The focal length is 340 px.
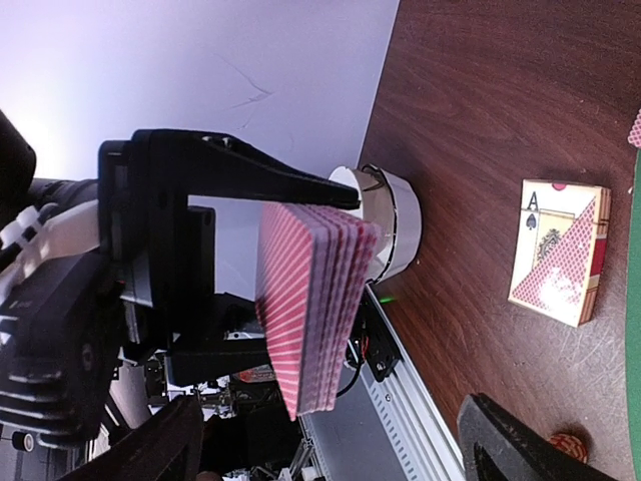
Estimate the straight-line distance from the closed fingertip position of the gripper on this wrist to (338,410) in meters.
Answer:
0.569

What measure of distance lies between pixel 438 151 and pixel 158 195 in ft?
0.970

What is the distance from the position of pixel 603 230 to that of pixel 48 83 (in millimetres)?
653

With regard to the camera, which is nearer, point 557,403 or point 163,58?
point 557,403

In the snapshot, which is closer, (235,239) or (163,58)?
(163,58)

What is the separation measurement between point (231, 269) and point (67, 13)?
518mm

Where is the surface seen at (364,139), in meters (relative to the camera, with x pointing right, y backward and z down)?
(0.058, -0.496, -0.147)

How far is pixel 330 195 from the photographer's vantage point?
0.126 meters

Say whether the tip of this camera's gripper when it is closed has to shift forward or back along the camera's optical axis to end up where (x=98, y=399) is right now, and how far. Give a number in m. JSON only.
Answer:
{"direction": "back", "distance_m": 0.022}

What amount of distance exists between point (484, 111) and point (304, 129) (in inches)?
11.79

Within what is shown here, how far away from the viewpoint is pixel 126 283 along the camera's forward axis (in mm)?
120

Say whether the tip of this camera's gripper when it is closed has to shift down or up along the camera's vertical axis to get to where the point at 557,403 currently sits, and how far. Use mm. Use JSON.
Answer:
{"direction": "down", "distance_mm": 71}

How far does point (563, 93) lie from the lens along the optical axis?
7.55 inches

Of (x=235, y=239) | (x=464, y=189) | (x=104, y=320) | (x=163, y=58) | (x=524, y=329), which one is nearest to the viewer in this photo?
(x=104, y=320)

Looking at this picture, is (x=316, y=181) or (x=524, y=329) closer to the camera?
(x=316, y=181)

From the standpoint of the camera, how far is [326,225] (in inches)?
3.56

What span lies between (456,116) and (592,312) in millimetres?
220

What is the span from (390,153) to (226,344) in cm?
35.3

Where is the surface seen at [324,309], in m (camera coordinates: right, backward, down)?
(0.000, -0.090, 0.019)

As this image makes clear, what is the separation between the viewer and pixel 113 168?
112mm

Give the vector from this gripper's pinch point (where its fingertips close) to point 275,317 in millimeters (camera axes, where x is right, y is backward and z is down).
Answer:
(-20, -32, -25)

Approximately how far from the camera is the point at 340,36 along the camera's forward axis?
43.0 centimetres

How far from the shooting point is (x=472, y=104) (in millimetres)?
284

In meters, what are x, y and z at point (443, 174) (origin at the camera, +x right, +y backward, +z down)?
(0.121, -0.333, -0.065)

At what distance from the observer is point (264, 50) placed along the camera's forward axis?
1.396 feet

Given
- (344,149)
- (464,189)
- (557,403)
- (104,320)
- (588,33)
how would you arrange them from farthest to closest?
(344,149), (464,189), (557,403), (588,33), (104,320)

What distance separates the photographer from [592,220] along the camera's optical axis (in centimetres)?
16.5
